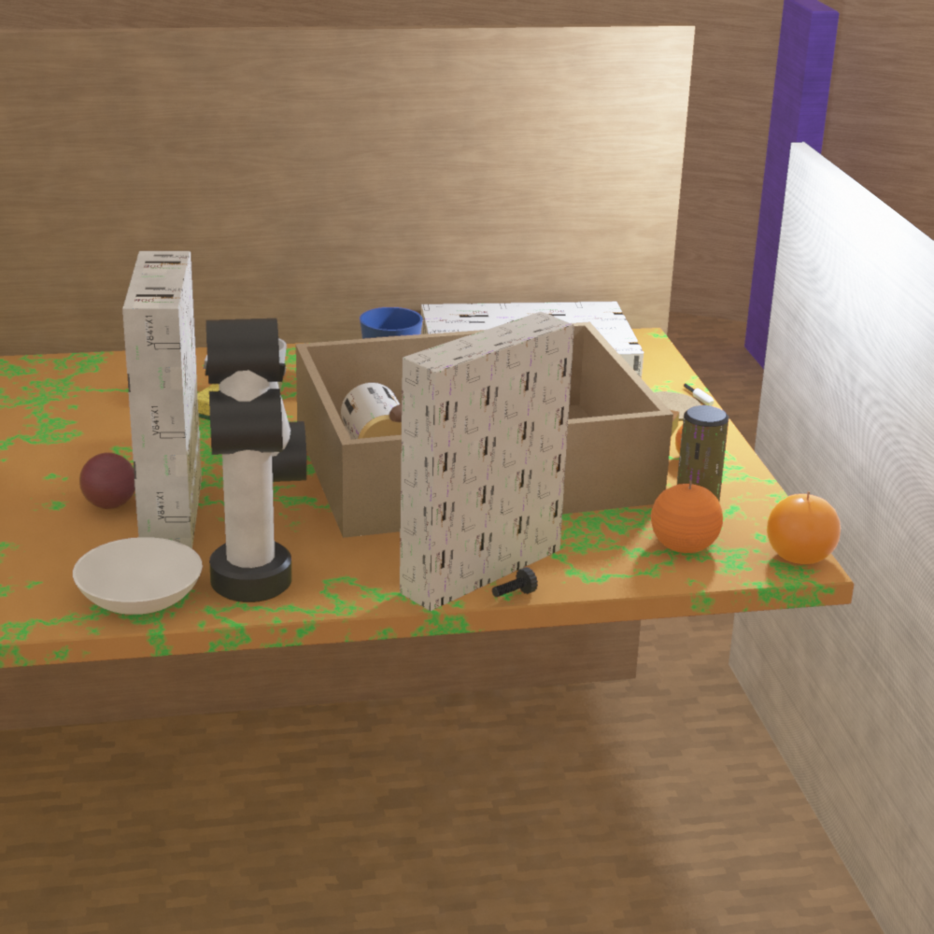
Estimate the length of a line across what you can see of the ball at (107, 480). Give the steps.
Real size ≈ 6.6 cm
Edge pixels: (107, 452), (107, 508)
Apparent size = 508 - 452 = 56 px
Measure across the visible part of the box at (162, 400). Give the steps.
Real size ≈ 32.7 cm
Edge pixels: (155, 251), (169, 539)
Apparent size = sqrt((169 - 155)^2 + (539 - 251)^2) = 288 px
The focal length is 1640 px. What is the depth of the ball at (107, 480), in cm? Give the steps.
Depth = focal length * real size / apparent size = 1640 * 6.6 / 56 = 193.3 cm
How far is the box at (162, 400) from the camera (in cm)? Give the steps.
Depth = focal length * real size / apparent size = 1640 * 32.7 / 288 = 186.2 cm
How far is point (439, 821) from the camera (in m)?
2.45
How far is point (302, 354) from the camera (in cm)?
207.4
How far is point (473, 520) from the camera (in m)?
1.76
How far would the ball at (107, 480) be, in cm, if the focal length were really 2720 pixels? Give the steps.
Depth = focal length * real size / apparent size = 2720 * 6.6 / 56 = 320.6 cm
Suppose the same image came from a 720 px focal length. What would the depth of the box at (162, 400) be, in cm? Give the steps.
Depth = focal length * real size / apparent size = 720 * 32.7 / 288 = 81.8 cm
